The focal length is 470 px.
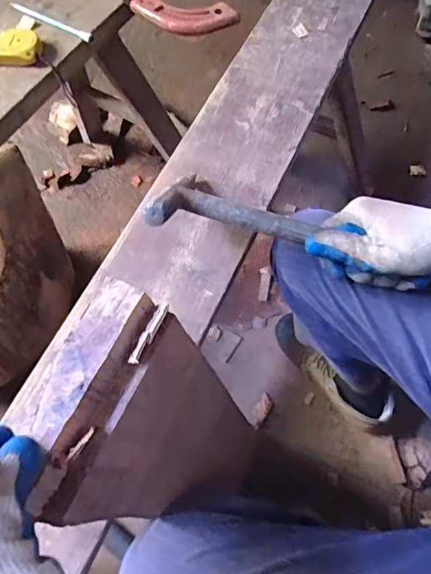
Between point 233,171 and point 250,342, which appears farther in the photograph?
point 250,342

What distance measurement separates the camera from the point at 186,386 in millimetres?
327

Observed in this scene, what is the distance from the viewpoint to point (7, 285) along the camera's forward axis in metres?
0.726

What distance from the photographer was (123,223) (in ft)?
3.489

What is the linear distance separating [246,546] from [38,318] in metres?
0.578

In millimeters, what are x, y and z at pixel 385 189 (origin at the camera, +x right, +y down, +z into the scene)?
(396, -227, 1071)

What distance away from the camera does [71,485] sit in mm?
250

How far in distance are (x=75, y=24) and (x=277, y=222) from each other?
469 mm

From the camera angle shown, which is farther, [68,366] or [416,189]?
[416,189]

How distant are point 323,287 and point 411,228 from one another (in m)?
0.117

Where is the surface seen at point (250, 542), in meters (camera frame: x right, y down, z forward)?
(0.029, 0.203, 0.397)

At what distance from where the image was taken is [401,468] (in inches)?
33.21

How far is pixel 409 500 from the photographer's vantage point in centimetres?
82.5

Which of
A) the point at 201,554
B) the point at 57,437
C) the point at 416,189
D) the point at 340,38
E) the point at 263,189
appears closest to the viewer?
the point at 57,437

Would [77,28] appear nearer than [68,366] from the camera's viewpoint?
No

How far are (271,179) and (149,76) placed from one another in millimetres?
876

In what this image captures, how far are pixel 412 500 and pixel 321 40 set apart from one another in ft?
2.454

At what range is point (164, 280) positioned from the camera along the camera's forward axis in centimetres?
49.0

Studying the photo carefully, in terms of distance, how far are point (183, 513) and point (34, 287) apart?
0.507 metres

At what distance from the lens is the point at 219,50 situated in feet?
3.900

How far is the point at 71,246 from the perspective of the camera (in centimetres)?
106.1

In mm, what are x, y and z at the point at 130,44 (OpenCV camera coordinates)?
(-226, -644, 1197)

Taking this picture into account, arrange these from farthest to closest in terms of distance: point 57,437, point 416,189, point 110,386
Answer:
point 416,189
point 110,386
point 57,437
